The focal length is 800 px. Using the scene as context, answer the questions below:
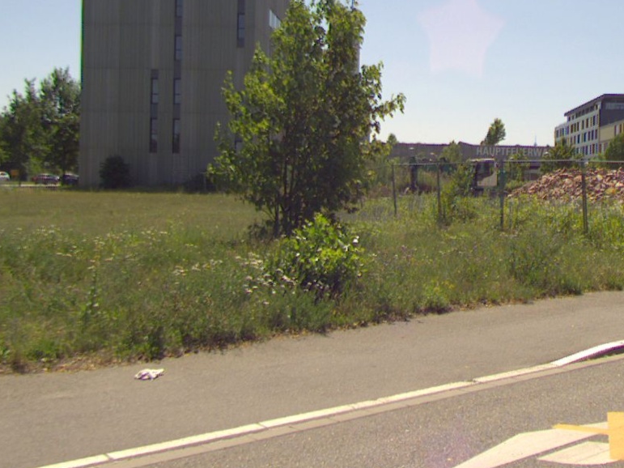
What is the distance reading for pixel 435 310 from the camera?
30.1 ft

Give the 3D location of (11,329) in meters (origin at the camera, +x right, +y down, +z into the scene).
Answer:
(-2.44, 0.74, 6.95)

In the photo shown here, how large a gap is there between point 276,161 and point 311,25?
9.98 feet

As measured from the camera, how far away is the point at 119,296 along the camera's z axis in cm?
873

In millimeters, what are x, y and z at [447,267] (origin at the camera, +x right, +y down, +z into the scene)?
(1893, 441, 11054)

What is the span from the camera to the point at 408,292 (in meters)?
8.99

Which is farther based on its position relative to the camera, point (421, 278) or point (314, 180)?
point (314, 180)

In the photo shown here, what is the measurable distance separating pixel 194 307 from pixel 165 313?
31 cm

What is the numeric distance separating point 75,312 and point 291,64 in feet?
29.6

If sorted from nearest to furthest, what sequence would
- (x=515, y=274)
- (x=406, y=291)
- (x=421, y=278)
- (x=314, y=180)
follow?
(x=406, y=291), (x=421, y=278), (x=515, y=274), (x=314, y=180)

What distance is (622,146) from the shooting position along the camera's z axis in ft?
248

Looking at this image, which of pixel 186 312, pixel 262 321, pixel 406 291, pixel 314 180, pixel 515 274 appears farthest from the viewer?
pixel 314 180

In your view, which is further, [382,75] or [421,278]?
[382,75]

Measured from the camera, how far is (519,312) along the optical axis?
9.17m

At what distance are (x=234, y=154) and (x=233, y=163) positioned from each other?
179 millimetres

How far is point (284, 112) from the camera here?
54.6ft

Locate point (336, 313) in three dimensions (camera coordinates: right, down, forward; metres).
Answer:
(0.27, 0.80, 8.56)

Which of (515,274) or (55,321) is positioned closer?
(55,321)

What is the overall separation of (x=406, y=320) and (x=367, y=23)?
1014cm

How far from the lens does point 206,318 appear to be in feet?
25.1

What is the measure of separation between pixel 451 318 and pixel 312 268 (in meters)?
1.62

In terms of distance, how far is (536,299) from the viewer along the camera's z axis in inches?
401

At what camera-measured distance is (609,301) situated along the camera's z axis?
9.97 meters
